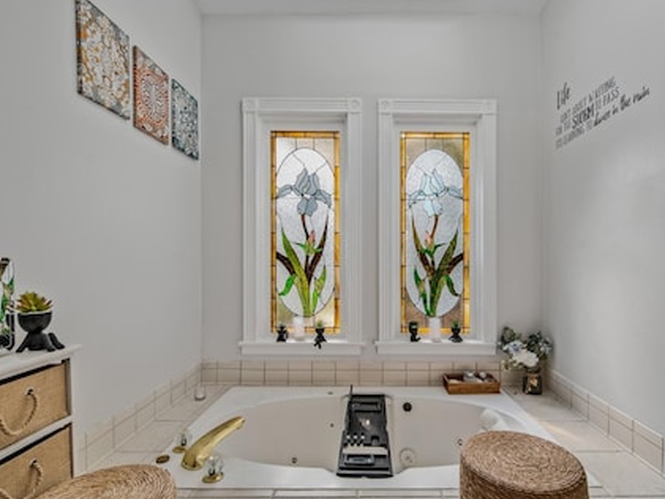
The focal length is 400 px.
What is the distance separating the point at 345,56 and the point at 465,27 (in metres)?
0.71

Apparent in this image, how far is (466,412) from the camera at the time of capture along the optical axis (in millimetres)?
2018

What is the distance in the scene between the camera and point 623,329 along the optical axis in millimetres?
1498

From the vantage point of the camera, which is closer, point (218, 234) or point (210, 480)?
point (210, 480)

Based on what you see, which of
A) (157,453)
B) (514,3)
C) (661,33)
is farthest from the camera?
(514,3)

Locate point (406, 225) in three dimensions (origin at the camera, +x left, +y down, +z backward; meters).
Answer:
(-0.47, -0.15, -2.40)

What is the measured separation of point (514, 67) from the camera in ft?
7.35

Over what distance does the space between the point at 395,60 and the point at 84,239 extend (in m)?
1.80

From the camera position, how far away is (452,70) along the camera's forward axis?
7.43 ft

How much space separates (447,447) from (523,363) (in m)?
0.60

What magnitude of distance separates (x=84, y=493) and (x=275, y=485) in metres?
0.63

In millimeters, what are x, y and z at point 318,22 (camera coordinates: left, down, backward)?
(63, -1302, -2332)

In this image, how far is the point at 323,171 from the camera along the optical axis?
246 centimetres

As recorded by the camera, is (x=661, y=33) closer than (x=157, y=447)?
Yes

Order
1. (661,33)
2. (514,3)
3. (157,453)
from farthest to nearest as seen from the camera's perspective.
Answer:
(514,3), (157,453), (661,33)

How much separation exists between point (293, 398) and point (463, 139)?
180 cm

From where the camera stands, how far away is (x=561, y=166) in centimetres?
200

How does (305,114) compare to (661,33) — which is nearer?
(661,33)

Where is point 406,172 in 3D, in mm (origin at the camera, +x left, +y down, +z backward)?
(-469, -468, -2413)

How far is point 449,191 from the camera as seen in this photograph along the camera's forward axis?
2383mm

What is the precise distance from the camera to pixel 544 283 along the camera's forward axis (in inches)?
86.7

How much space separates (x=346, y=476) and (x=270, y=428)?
72 centimetres

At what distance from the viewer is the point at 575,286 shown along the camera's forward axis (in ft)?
6.13
